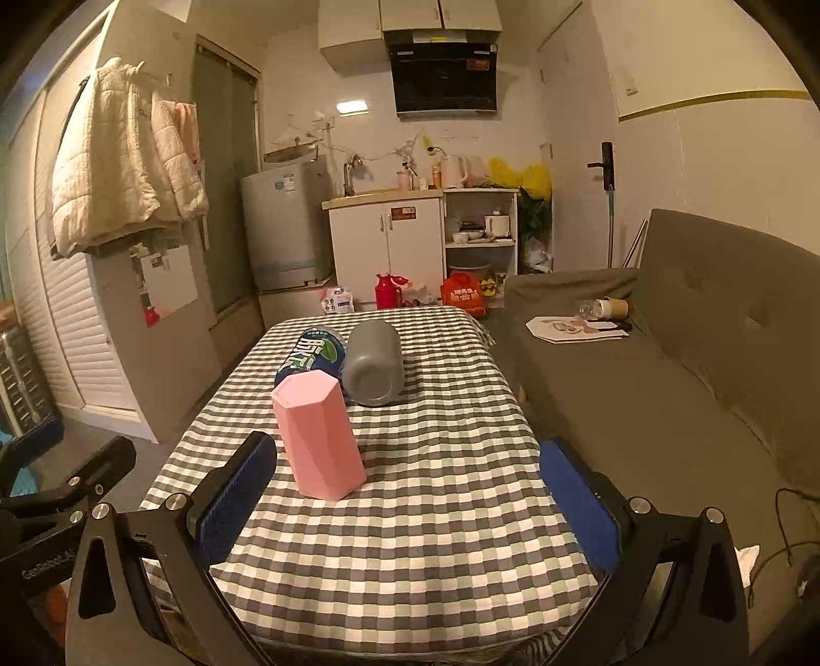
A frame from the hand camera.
depth from camera for the grey cylinder
A) 23 cm
B) 49 cm
C) 33 cm
D) 15 cm
Answer: C
Would a 3 cm slot accommodate the grey cylinder widthwise?
A) Yes
B) No
Answer: B
